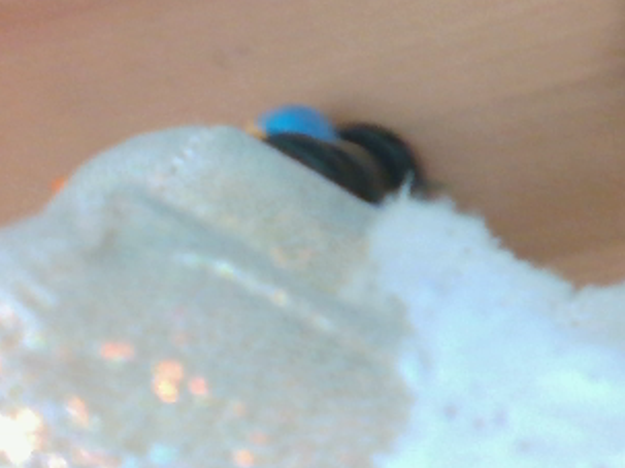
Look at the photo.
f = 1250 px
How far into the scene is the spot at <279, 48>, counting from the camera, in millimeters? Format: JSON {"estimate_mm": 328}
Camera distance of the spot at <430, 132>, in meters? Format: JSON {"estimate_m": 0.32}
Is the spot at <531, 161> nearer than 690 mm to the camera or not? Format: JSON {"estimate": true}
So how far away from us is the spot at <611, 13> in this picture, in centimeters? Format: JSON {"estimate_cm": 31}
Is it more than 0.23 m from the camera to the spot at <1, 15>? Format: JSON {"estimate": true}
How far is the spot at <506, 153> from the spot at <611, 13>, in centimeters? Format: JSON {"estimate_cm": 4}
